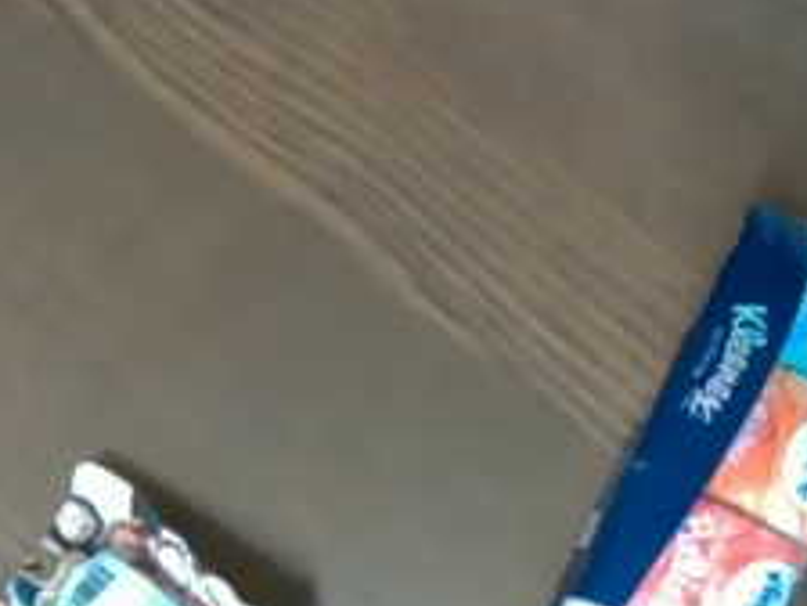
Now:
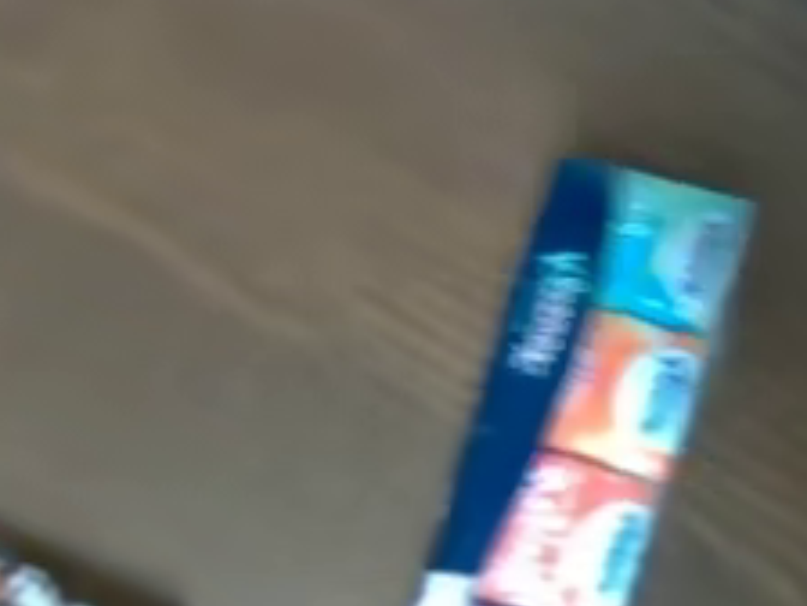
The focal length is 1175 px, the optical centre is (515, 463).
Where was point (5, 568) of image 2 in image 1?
[147, 526]
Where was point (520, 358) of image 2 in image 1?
[695, 403]
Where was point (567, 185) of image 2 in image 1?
[757, 236]
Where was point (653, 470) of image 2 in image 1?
[805, 533]
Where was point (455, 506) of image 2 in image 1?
[600, 536]
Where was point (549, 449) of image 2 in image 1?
[711, 497]
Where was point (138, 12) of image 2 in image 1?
[359, 4]
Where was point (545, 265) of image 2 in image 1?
[730, 313]
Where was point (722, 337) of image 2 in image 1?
out of view
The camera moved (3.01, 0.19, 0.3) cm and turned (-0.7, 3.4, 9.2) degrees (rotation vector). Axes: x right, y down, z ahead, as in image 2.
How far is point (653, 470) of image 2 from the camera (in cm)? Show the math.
Same point in image 1: (805, 533)
Lens distortion: small
Without the rotation = (805, 533) rotated by (0.7, -3.4, -9.2) degrees = (738, 477)
Parallax in x = 738 - 653 = 85 px
Pixels from centre = 738 - 515 = 223 px
Depth = (focal length * move right - pixels from centre * move ahead) / parallax = (1175 * 3.01 - 223 * 0.3) / 85 = (3536.75 - 66.9) / 85 = 3469.85 / 85 = 40.8 cm
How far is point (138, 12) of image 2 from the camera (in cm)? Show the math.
Same point in image 1: (359, 4)
Lens distortion: small
Without the rotation = (359, 4) rotated by (0.7, -3.4, -9.2) degrees = (213, 19)
Parallax in x = 213 - 138 = 75 px
Pixels from centre = 213 - 515 = -302 px
Depth = (focal length * move right - pixels from centre * move ahead) / parallax = (1175 * 3.01 - (-302) * 0.3) / 75 = (3536.75 - (-90.6)) / 75 = 3627.35 / 75 = 48.4 cm
